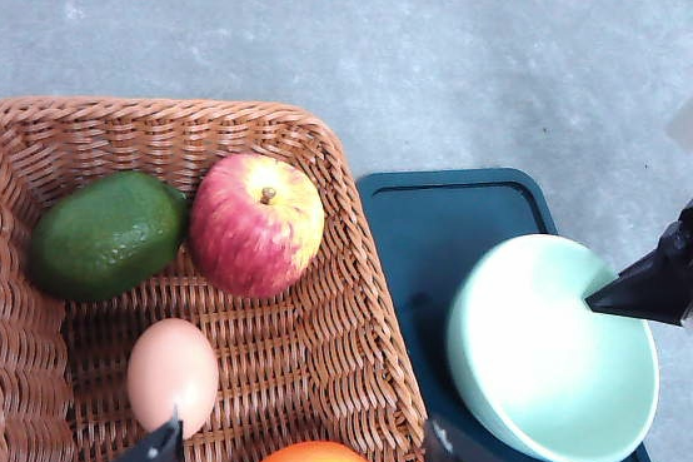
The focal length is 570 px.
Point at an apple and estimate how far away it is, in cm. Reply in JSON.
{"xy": [255, 237], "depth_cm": 27.7}
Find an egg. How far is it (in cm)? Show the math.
Position in the image: (171, 374)
Edges: (127, 367), (217, 385)
Size in pixels = √((217 - 127)² + (385 - 367)²) = 92 px
Actual size ≈ 4.3 cm
Depth = focal length · actual size / size in pixels = 570 · 4.3 / 92 = 26.6 cm
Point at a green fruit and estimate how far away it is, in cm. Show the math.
Position in the image: (113, 233)
Edges: (35, 281), (181, 191)
Size in pixels = √((181 - 35)² + (281 - 191)²) = 172 px
Actual size ≈ 8.5 cm
Depth = focal length · actual size / size in pixels = 570 · 8.5 / 172 = 28.2 cm
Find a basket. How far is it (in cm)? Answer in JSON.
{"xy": [313, 362], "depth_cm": 33.1}
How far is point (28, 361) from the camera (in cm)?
25.8
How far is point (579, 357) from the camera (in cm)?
38.3
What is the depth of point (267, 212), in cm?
27.9
